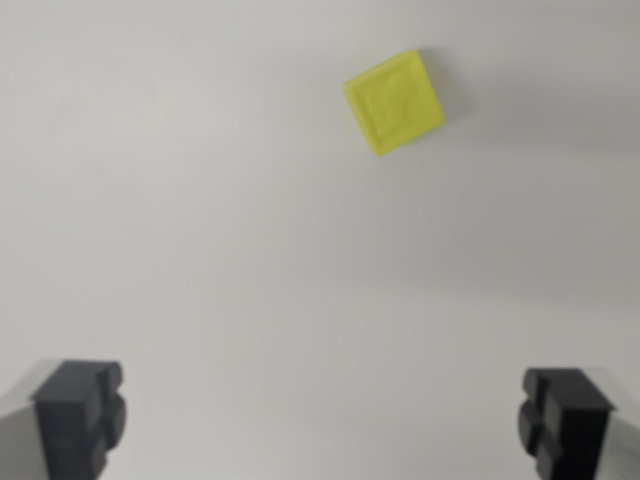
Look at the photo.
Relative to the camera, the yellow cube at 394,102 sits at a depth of 35.3 cm.
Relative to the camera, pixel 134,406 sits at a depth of 48.2 cm.
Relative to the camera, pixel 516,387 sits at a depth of 47.6 cm.
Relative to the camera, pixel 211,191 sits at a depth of 42.2 cm.
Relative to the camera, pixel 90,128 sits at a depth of 40.7 cm.
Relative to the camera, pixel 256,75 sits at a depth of 39.5 cm.
